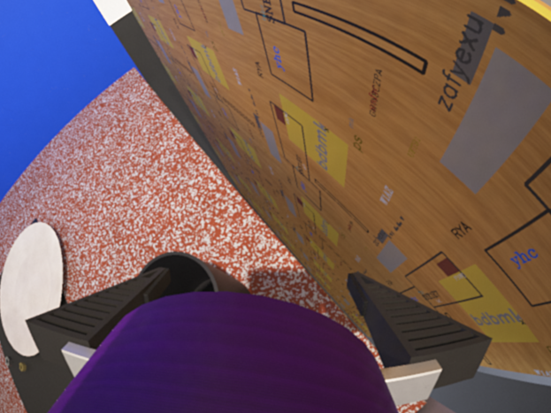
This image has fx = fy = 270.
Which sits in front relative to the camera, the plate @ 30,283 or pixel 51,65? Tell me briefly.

Of the plate @ 30,283 and pixel 51,65, the lower depth value goes to the plate @ 30,283.

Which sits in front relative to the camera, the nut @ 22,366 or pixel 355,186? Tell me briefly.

Of the nut @ 22,366 and pixel 355,186, the lower depth value goes to pixel 355,186.

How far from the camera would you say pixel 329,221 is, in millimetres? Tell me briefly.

From where the picture was taken, pixel 329,221 is about 368 millimetres away.

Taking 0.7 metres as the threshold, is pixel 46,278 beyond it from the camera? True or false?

false

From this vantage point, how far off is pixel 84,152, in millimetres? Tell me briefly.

Relative to the camera, pixel 84,152 sits at a depth of 484 millimetres.

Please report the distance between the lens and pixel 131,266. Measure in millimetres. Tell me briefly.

Pixel 131,266 is at a depth of 353 millimetres.

